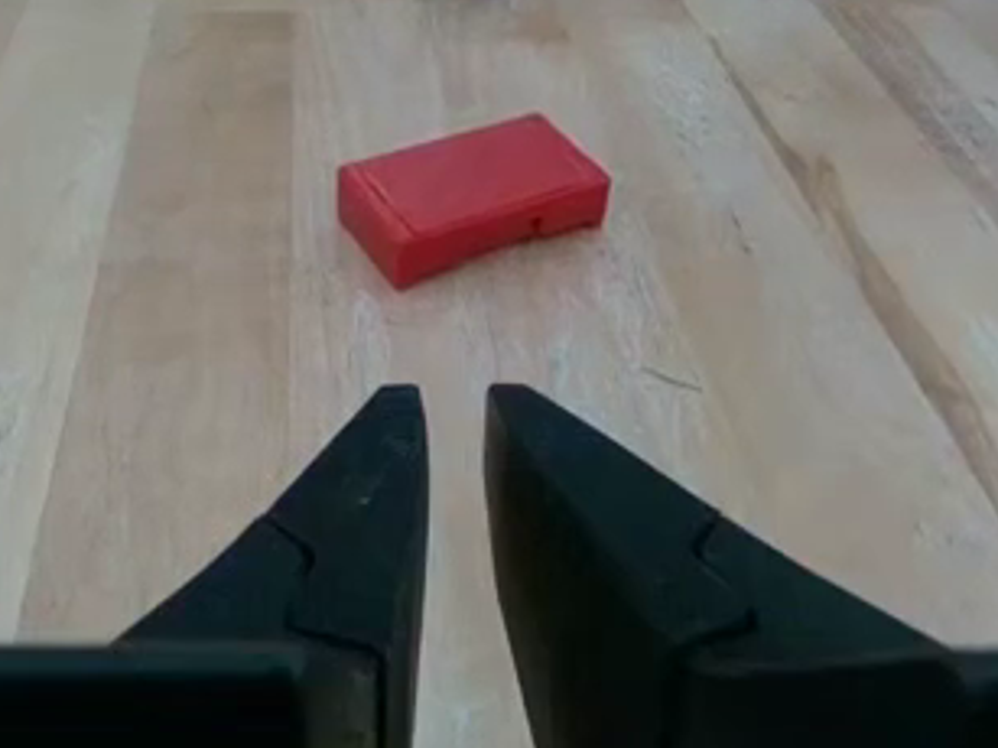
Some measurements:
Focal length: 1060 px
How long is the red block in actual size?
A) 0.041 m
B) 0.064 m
B
